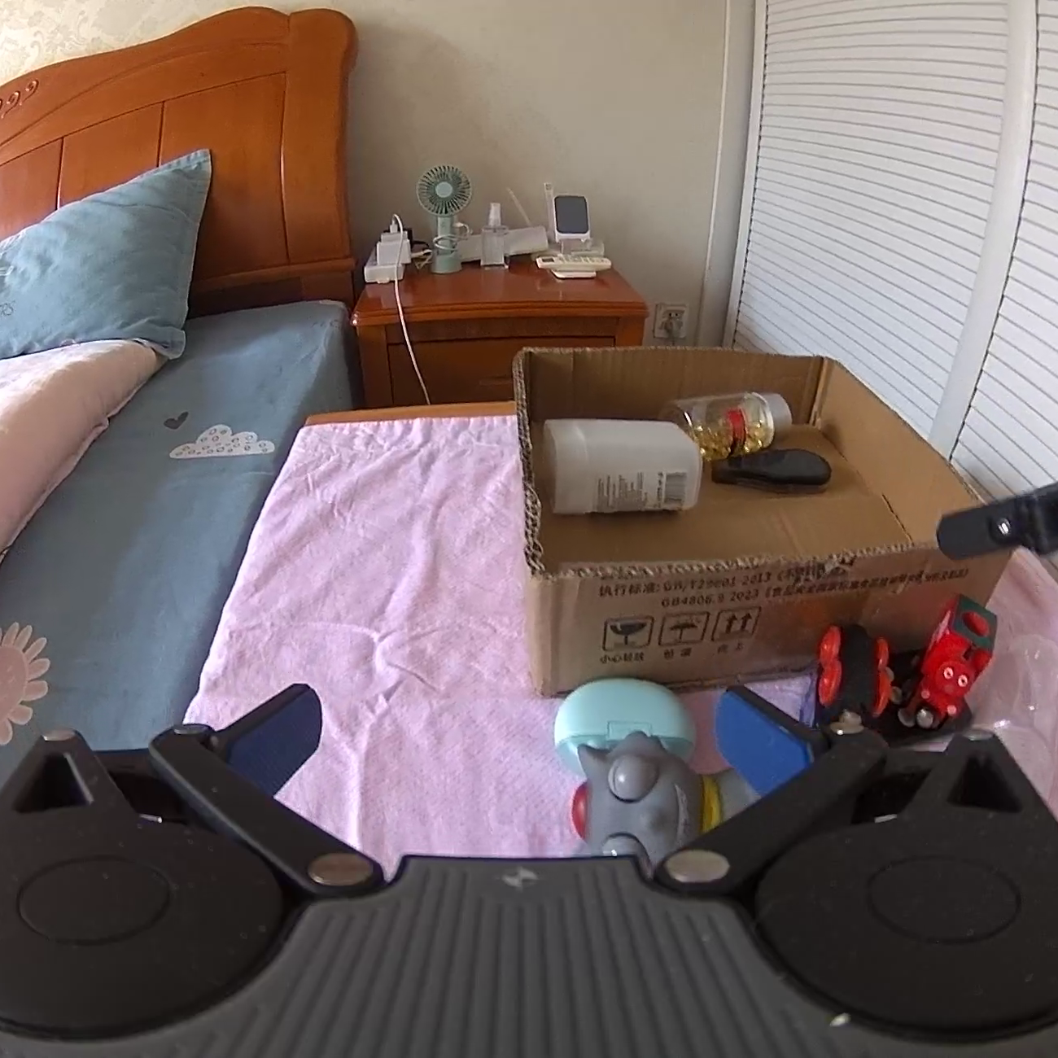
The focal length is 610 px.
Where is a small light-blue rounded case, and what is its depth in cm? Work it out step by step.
Pixel: (600, 710)
Edge pixels: (554, 732), (687, 713)
Size in the image = √((687 - 554)² + (732 - 713)²) = 134 px
True size ≈ 5.6 cm
Distance from the camera = focal length × true size / size in the image = 610 × 5.6 / 134 = 25.5 cm
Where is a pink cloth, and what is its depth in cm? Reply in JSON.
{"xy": [378, 582], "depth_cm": 33.4}
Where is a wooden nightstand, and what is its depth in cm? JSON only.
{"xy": [469, 321], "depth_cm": 90.1}
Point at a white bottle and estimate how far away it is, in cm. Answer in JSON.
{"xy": [605, 465], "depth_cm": 32.0}
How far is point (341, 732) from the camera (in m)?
0.257
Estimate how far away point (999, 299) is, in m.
0.485
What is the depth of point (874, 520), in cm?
34.2
